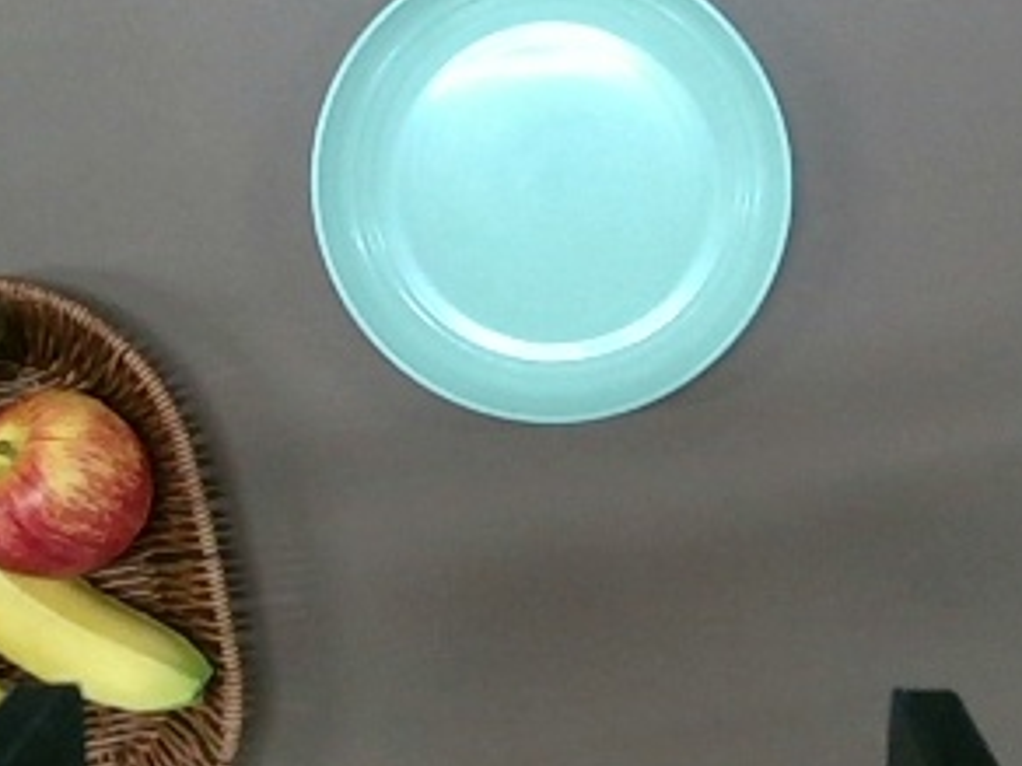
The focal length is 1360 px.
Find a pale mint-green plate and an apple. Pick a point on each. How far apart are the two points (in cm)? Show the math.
Pale mint-green plate: at (547, 162), depth ≈ 57.6 cm
Apple: at (50, 487), depth ≈ 53.0 cm
Gap in the image plane ≈ 23.3 cm
Depth gap = 57.6 - 53.0 = 4.6 cm
Straight-line distance = sqrt(gap in the image plane^2 + depth gap^2) = sqrt(23.3^2 + 4.6^2) = 23.7 cm
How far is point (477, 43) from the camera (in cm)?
57.3
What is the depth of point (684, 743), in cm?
59.4
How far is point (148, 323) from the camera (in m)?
0.59
